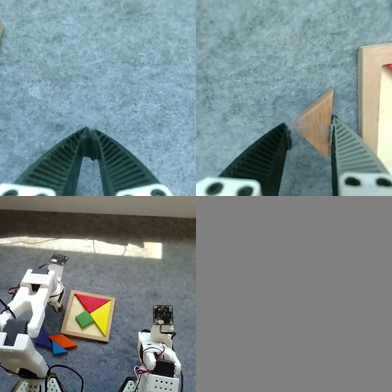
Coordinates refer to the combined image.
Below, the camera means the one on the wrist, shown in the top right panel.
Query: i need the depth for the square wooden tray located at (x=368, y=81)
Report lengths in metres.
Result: 0.097 m
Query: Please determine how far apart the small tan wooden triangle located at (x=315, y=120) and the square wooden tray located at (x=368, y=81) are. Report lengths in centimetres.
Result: 3.6 cm
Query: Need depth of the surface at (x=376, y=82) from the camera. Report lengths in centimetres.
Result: 9.7 cm
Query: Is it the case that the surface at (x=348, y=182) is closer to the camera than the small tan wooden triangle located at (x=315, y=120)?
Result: yep
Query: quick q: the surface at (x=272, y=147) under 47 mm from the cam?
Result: nope
